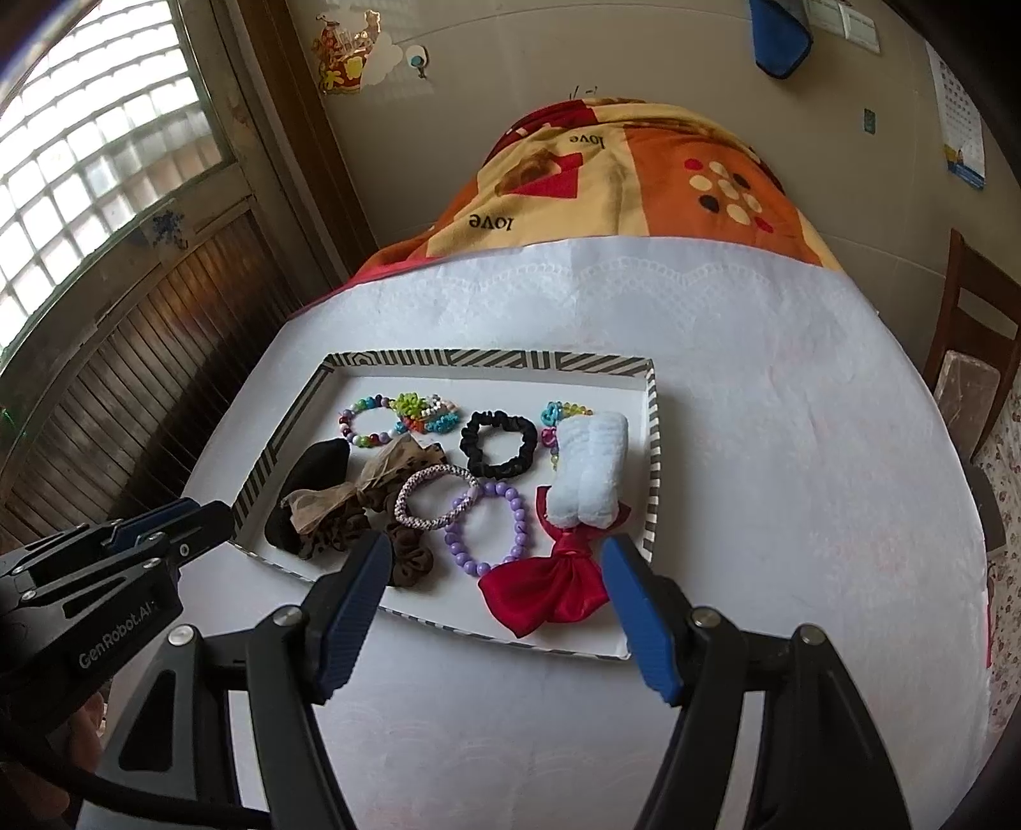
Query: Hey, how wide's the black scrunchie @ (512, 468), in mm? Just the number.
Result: 61
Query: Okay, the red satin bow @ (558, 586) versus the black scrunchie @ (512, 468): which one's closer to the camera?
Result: red satin bow
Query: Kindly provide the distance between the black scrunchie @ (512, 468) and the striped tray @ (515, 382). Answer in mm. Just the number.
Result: 99
